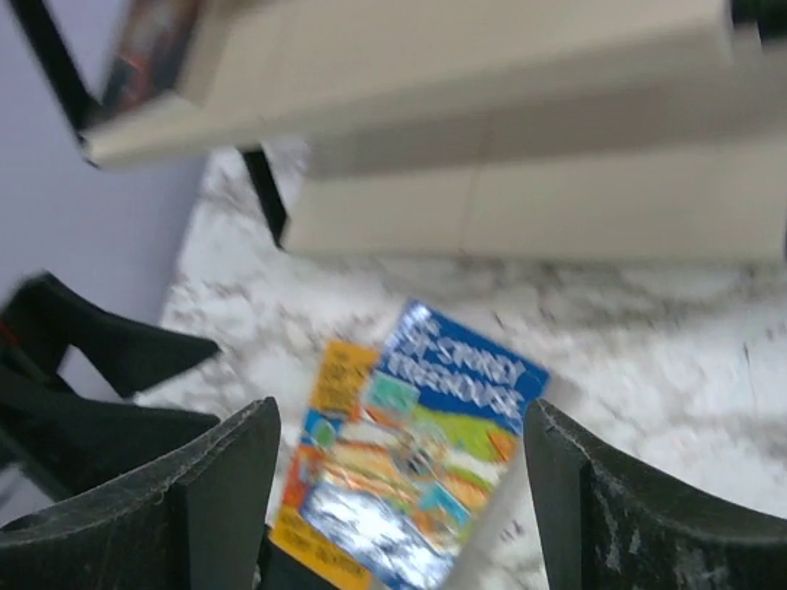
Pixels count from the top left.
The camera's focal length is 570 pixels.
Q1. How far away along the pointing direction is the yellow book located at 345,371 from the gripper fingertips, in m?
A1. 0.23

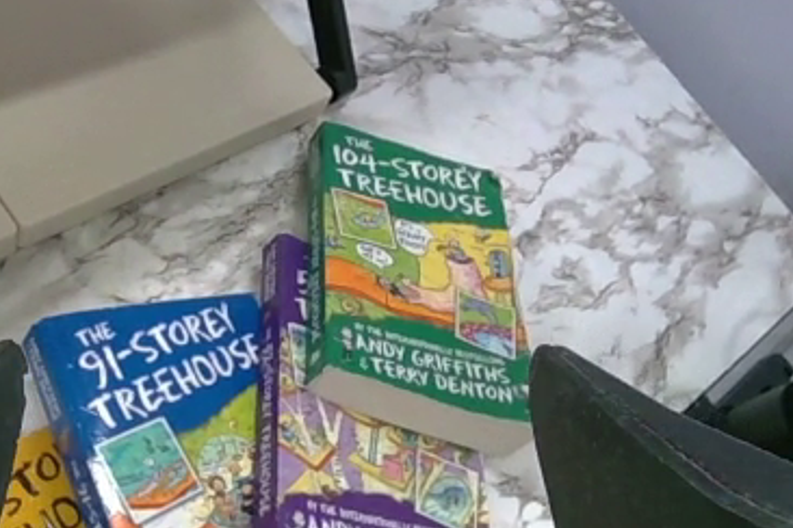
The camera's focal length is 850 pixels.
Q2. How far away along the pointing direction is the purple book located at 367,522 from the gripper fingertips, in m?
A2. 0.08

